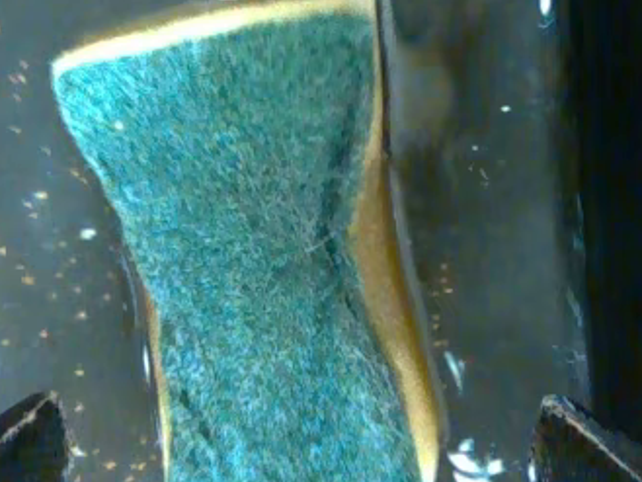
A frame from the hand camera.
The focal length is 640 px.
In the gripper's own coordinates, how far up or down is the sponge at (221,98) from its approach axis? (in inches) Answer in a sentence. The gripper should go 1.8 in up.
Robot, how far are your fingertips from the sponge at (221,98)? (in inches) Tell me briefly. About 2.0 in.
